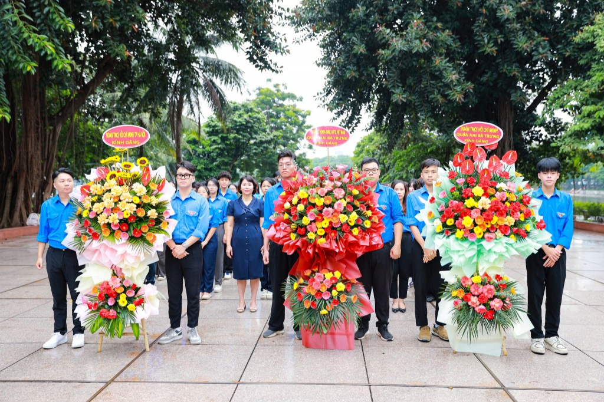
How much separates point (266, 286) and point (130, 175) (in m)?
2.93

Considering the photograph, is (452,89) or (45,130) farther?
(45,130)

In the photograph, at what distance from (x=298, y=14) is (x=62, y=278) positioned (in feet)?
35.4

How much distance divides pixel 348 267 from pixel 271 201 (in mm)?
1183

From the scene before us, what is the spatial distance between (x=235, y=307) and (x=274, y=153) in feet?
87.5

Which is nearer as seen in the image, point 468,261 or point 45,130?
point 468,261

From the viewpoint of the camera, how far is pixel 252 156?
98.7ft

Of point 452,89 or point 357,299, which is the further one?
point 452,89

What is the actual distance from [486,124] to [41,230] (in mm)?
5404

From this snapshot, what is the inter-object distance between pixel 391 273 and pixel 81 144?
18821mm

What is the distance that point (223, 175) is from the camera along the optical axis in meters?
7.41

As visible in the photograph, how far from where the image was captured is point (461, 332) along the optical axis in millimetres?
4004

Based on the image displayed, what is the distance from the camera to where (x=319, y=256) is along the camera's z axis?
3977 mm

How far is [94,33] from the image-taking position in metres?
10.4

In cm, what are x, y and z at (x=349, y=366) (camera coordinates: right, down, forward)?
(39, 135, 366)

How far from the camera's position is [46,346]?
4078mm

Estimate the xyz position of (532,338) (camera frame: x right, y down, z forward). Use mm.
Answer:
(2099, 1255, 4086)

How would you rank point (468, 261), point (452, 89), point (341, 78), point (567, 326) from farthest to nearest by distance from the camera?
1. point (341, 78)
2. point (452, 89)
3. point (567, 326)
4. point (468, 261)

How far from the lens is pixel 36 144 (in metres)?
13.7

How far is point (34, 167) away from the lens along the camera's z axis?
14.0 meters

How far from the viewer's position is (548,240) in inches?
150

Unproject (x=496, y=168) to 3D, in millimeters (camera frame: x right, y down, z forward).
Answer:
(1690, -280, 3900)

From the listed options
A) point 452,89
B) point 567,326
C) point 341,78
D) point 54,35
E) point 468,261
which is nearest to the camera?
point 468,261
